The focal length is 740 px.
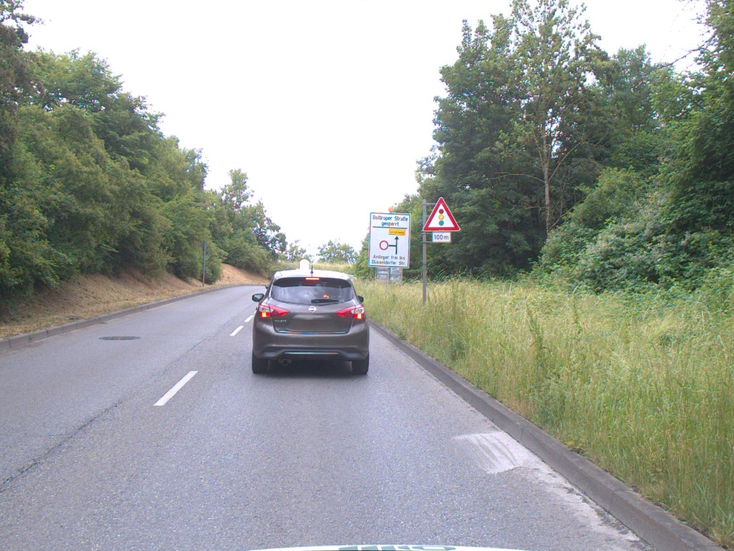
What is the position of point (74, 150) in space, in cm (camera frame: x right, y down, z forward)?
(-881, -358, 2220)

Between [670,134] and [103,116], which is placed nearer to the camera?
[670,134]

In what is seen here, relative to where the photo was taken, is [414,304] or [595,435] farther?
[414,304]

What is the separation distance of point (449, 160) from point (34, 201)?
2622cm

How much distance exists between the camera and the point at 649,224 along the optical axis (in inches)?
818

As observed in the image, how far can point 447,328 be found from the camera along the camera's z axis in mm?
12176

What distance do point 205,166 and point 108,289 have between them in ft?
56.1

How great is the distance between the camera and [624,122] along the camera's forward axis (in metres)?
42.5

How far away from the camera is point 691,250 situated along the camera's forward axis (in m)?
19.2

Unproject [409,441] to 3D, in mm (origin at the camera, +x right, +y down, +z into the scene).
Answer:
(392, 1463, 6886)

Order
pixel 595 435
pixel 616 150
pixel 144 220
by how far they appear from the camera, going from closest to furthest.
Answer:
1. pixel 595 435
2. pixel 144 220
3. pixel 616 150

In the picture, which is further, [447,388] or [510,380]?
[447,388]

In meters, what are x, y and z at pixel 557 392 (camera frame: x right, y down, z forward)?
(1.76, 1.03, 6.87)

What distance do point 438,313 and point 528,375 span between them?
6.23 m

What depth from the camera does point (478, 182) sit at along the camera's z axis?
41171mm

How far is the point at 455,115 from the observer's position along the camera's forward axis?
36.5m

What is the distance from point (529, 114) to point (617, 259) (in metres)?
14.2

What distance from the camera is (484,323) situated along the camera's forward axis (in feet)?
38.1

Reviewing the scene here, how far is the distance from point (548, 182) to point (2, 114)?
23.5m

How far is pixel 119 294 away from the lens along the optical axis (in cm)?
2916

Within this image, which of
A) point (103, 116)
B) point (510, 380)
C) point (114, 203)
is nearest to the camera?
point (510, 380)

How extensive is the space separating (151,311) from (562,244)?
15.3 metres

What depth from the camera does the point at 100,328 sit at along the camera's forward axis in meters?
17.7
